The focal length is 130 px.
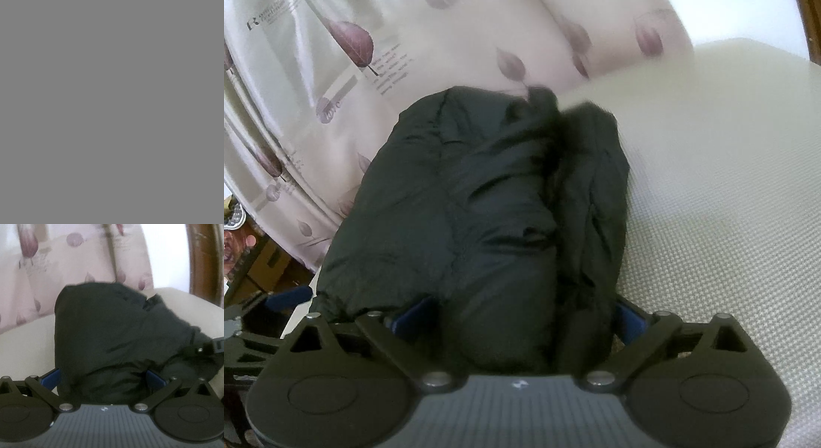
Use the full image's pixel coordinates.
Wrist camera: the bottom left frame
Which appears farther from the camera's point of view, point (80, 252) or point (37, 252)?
point (80, 252)

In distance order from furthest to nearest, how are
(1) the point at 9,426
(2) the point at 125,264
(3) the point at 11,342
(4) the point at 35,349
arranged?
(2) the point at 125,264 → (3) the point at 11,342 → (4) the point at 35,349 → (1) the point at 9,426

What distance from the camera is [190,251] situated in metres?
0.73

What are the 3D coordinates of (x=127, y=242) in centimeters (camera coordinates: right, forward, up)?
(8.6, 53.6, 48.1)

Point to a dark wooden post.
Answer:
(205, 258)

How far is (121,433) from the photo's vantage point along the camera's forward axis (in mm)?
42

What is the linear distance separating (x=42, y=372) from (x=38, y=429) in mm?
260

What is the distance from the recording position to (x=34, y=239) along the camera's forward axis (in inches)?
14.11

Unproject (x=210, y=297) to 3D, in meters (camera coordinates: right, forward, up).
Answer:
(1.094, 1.070, 0.425)

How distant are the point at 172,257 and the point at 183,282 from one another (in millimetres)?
248

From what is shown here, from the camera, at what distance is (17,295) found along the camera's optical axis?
19.27 inches

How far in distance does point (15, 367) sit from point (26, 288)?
1.350 ft

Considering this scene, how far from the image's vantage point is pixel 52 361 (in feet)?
0.96

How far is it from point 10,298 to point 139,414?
0.71m

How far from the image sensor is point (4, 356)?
0.32 m

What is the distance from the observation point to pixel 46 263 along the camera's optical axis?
0.46 m

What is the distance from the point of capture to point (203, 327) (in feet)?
1.13

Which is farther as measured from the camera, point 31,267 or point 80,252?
point 80,252
